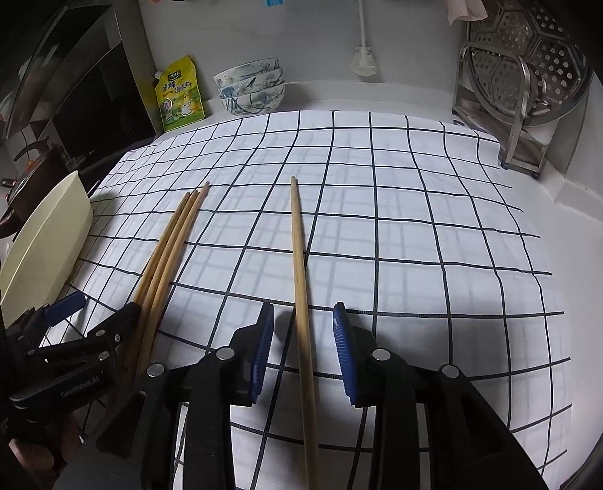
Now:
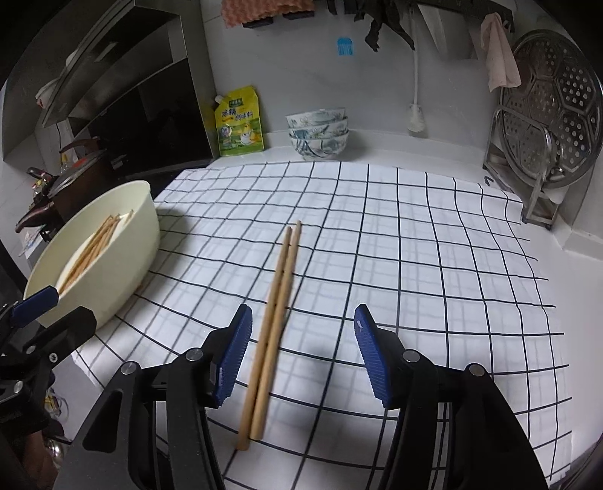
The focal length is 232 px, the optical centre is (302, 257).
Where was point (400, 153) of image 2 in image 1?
[351, 101]
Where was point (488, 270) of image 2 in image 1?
[450, 221]
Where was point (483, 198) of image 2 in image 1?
[446, 136]
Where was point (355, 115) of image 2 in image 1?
[294, 66]
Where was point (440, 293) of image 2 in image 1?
[370, 254]
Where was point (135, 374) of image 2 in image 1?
on the gripper
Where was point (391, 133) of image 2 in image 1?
[338, 81]
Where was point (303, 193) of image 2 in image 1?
[225, 153]
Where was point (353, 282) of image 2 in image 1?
[250, 245]
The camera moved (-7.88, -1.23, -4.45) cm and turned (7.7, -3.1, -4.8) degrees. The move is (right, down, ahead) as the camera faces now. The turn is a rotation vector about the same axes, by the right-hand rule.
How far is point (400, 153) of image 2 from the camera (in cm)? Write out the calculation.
Match in image 1: (351, 101)
Lens distortion: too large to triangulate
Depth ≈ 44.0 cm
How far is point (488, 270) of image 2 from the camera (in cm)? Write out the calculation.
Match in image 1: (450, 221)
Lens distortion: too large to triangulate
Depth ≈ 19.9 cm
